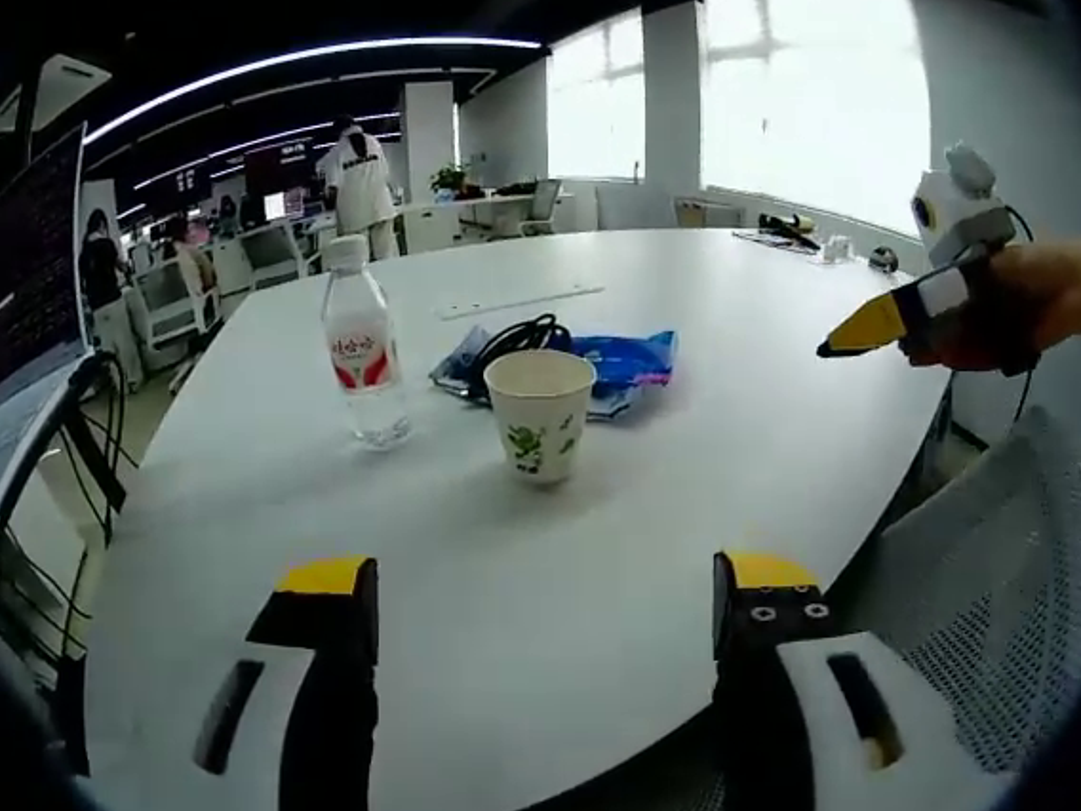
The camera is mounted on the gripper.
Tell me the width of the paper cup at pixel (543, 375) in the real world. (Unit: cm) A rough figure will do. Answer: 6
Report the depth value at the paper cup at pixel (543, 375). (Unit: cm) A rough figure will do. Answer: 30
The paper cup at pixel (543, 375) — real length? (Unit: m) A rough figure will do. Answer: 0.09
